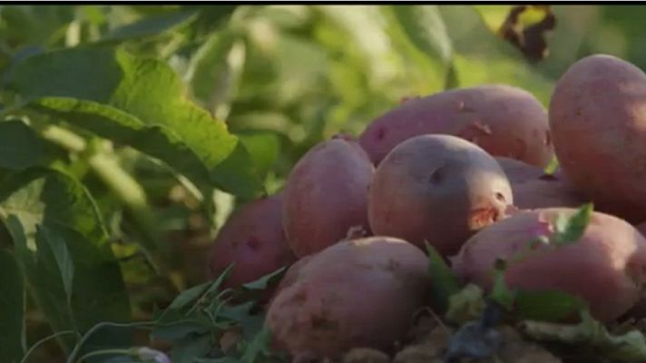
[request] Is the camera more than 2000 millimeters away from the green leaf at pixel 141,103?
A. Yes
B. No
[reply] B
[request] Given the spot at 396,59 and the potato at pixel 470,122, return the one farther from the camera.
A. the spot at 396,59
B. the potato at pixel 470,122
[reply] A
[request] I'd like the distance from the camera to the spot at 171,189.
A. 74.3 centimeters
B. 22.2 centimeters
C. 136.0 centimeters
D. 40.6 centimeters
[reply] C
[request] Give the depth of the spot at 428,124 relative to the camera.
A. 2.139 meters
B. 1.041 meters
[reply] B
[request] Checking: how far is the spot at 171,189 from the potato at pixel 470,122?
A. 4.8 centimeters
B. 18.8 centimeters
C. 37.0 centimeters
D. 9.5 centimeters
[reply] C
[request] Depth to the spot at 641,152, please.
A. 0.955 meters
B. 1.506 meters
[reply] A
